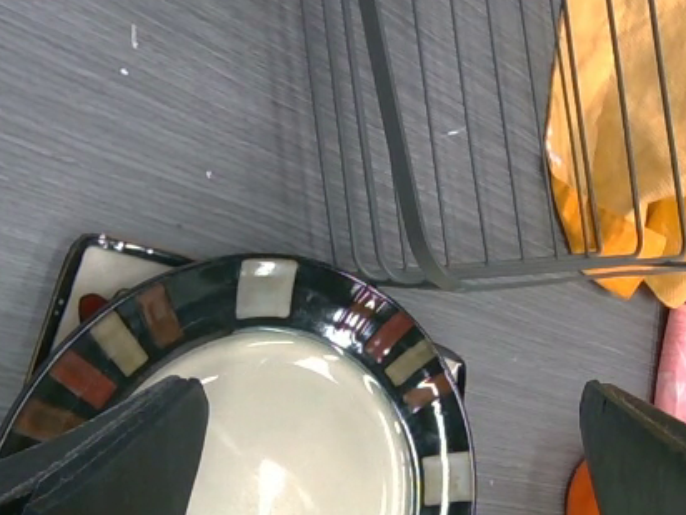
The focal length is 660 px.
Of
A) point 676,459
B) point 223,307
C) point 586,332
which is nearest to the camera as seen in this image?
point 676,459

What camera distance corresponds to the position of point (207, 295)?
273 millimetres

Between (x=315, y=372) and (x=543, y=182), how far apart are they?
0.229m

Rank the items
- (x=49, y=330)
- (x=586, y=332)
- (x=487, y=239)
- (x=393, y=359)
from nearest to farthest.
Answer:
(x=49, y=330) → (x=393, y=359) → (x=487, y=239) → (x=586, y=332)

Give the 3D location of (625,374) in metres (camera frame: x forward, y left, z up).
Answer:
(0.462, -0.210, -0.086)

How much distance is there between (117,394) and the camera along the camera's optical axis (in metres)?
0.255

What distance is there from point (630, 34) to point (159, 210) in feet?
1.198

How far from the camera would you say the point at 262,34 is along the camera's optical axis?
342 mm

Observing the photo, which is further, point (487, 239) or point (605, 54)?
point (605, 54)

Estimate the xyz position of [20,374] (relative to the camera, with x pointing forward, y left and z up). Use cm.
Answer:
(26.4, 12.5, -4.6)

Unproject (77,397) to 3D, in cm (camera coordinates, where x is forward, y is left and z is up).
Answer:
(24.3, 9.6, -5.1)

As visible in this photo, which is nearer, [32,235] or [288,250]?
[32,235]

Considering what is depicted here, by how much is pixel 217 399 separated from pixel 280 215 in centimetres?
9.9

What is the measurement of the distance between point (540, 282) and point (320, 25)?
0.206m

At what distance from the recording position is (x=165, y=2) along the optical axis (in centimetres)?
31.9

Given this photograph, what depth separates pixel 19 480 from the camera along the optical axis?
87mm

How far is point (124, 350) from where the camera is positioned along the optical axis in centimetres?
25.5

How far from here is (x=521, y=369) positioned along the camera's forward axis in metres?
0.407

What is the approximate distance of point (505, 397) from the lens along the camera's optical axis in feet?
1.301

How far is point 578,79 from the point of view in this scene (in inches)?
18.17

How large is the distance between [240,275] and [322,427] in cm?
8.3

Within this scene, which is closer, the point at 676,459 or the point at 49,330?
the point at 676,459

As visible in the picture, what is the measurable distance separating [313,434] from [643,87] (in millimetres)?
338
